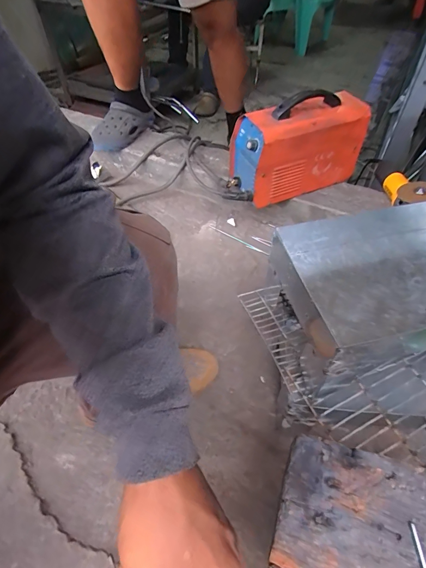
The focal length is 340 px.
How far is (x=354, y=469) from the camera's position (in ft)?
0.856

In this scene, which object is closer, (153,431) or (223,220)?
(153,431)

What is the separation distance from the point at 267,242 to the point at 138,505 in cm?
85.5

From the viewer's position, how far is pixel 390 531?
0.237 metres

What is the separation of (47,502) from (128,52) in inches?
45.17

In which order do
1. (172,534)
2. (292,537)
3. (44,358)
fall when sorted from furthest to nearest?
1. (44,358)
2. (292,537)
3. (172,534)

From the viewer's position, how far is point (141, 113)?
3.772 feet

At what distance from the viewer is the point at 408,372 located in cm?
53.9

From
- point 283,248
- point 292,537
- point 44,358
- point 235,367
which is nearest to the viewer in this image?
point 292,537

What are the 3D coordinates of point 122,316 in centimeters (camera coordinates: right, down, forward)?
(-6.2, 2.3, 23.2)

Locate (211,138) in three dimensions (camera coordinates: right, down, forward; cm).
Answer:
(-0.8, -82.7, 191.4)

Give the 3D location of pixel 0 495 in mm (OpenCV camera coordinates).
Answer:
(-379, 378, 601)

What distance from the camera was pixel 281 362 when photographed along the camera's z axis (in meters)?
0.564

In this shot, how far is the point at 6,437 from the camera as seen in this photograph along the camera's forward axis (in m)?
0.666

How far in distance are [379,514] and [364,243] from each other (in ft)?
1.392

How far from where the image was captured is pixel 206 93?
6.779 feet

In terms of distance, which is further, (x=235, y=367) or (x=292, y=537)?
(x=235, y=367)

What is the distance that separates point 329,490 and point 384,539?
4.4 centimetres

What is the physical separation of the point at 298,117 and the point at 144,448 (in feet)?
2.685

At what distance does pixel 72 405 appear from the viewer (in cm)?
70.4

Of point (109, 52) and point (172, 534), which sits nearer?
point (172, 534)

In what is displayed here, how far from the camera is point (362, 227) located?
565 millimetres

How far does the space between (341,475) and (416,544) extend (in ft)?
0.195
